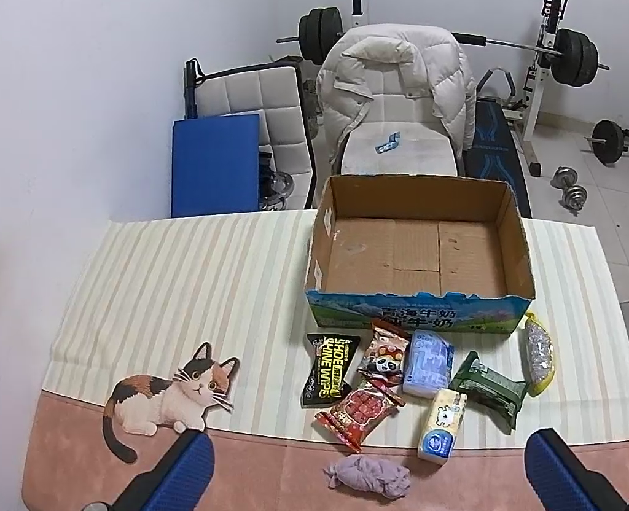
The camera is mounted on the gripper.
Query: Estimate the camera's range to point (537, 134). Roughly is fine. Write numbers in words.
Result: Seventy-nine inches.
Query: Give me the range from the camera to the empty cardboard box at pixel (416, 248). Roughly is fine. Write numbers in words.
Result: Twenty-seven inches.
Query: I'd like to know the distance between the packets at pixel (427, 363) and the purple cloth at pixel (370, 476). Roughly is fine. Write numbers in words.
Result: Seven inches.
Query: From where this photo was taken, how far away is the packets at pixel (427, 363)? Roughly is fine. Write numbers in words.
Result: Twenty inches.
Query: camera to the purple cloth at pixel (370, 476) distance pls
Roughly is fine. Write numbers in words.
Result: Seventeen inches.
